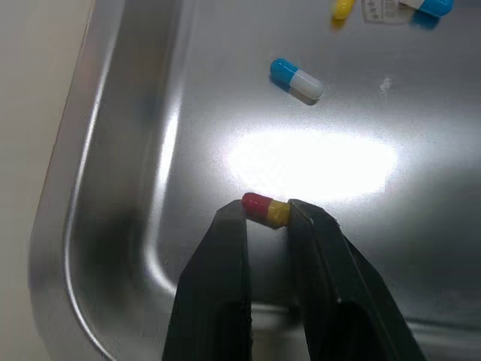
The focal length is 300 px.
Question: Trimming the image upward from its lower edge, which of the blue-white capsule at (284, 73) or the red-yellow capsule at (261, 207) is the last to be trimmed off?
Answer: the blue-white capsule

Question: After turning the picture upside down, would the blue-white capsule at (284, 73) end up nearer the bottom edge than the red-yellow capsule at (261, 207)?
Answer: yes

